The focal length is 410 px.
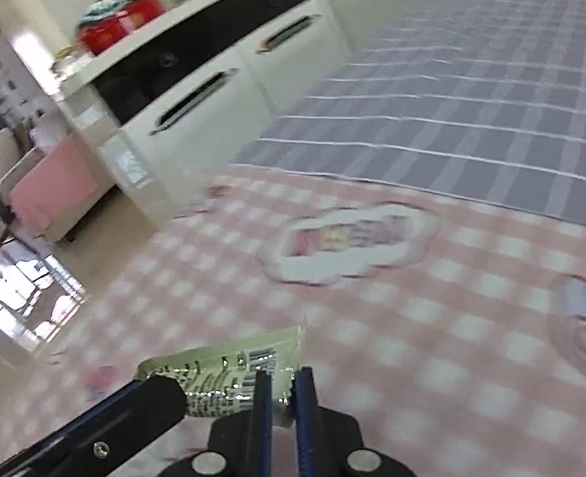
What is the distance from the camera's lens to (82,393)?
218 mm

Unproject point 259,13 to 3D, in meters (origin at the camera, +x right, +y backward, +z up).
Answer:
(-0.099, -1.140, 0.712)

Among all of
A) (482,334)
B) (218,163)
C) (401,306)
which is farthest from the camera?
(218,163)

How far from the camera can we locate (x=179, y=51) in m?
0.989

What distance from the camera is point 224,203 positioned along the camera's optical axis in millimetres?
309

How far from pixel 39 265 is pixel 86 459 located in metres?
3.026

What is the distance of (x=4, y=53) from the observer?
9.569 feet

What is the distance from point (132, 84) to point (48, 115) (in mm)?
2555

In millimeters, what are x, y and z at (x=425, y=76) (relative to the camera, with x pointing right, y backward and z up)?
(121, -340, 150)

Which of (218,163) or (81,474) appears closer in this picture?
(81,474)

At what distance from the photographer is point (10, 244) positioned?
2.929 metres

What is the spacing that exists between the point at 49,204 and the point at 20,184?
9.93 inches

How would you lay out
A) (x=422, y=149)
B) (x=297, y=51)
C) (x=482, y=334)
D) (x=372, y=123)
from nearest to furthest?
1. (x=482, y=334)
2. (x=422, y=149)
3. (x=372, y=123)
4. (x=297, y=51)

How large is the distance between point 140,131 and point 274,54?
1.675 ft

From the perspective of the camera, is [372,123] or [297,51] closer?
[372,123]

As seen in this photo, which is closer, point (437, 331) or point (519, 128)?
point (437, 331)

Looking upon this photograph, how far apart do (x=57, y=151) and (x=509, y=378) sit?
107.79 inches

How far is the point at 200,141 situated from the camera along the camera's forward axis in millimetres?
1088

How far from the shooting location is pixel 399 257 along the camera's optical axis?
0.197m

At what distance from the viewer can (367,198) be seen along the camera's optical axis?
24.3 cm

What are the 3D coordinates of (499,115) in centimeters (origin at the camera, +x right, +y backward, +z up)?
(14.4, -25.1, 8.9)

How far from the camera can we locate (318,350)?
177mm

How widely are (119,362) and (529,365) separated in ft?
0.727
